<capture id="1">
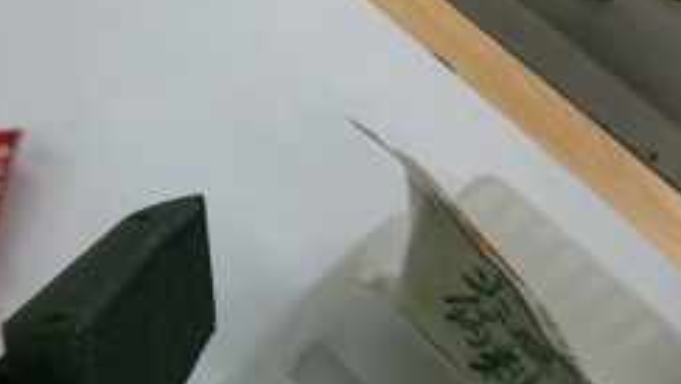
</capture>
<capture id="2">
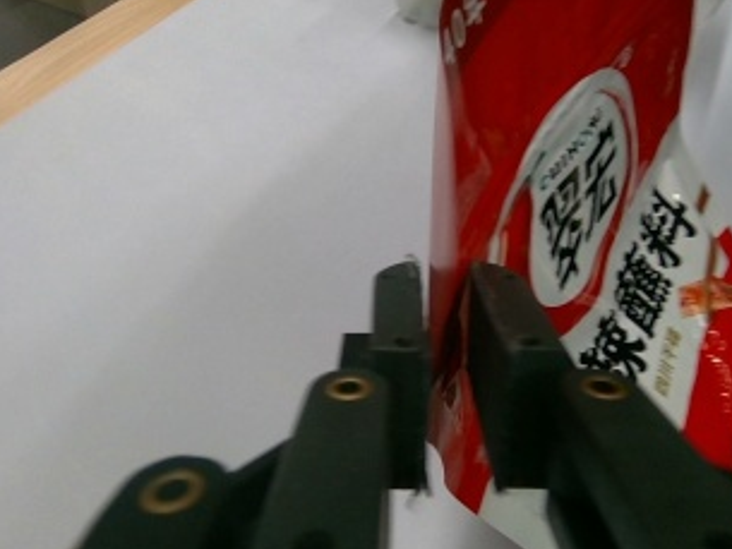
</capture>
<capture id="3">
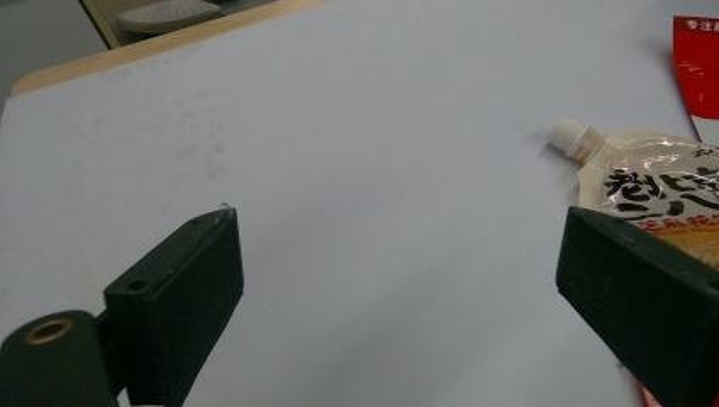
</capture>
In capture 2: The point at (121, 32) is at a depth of 44.3 cm.
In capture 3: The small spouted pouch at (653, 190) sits 19.1 cm from the camera.
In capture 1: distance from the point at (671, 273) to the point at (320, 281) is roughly 25.8 cm
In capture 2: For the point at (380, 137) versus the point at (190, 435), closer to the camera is the point at (190, 435).
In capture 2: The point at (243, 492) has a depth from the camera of 6.4 cm.
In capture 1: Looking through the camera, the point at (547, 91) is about 47.3 cm away.
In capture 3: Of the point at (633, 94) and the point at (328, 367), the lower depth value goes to the point at (328, 367).
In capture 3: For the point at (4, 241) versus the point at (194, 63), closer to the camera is the point at (4, 241).
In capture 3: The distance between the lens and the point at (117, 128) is 26.5 cm.
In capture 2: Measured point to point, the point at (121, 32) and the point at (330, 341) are 36.0 cm apart.
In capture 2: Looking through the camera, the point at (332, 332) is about 25.0 cm away.
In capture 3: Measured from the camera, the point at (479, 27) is 33.0 cm away.
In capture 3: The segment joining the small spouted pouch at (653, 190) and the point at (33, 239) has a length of 33.7 cm.
